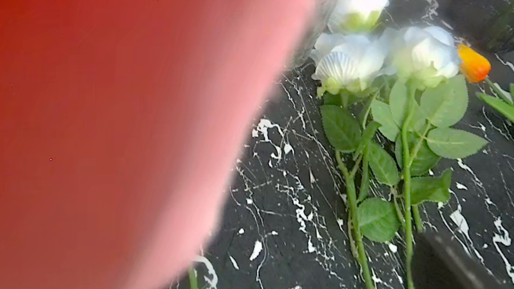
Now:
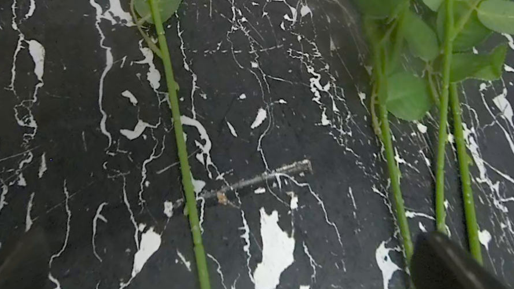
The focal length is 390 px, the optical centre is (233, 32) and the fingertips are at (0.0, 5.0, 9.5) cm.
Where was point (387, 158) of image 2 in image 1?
[365, 279]
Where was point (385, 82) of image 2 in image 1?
[357, 209]
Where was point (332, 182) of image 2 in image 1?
out of view
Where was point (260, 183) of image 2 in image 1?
out of view
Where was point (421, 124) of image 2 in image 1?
[391, 244]
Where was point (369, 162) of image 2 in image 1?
[350, 284]
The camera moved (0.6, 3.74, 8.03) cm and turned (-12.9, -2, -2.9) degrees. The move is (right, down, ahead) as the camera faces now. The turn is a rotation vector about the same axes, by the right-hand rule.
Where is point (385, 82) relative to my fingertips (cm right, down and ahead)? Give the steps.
Match in image 1: (357, 209)
Lens distortion: small, but non-square pixels can throw off triangulation
Depth by eye ~ 27.6 cm
Right of the camera ~ 10.8 cm
Down from the camera ~ 3.3 cm
Offset = (right, down, depth) - fingertips = (10.8, 3.3, 27.6) - (0.0, 5.0, 9.5) = (10.8, -1.7, 18.1) cm
Between the fingers? no
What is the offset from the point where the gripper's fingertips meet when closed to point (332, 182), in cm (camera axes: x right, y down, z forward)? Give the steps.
Match in image 1: out of view, so can't triangulate
Depth by eye ~ 25.4 cm
Right of the camera ~ 6.5 cm
Down from the camera ~ 9.2 cm
Offset = (right, down, depth) - fingertips = (6.5, 9.2, 25.4) - (0.0, 5.0, 9.5) = (6.5, 4.2, 15.9) cm
Between the fingers? no
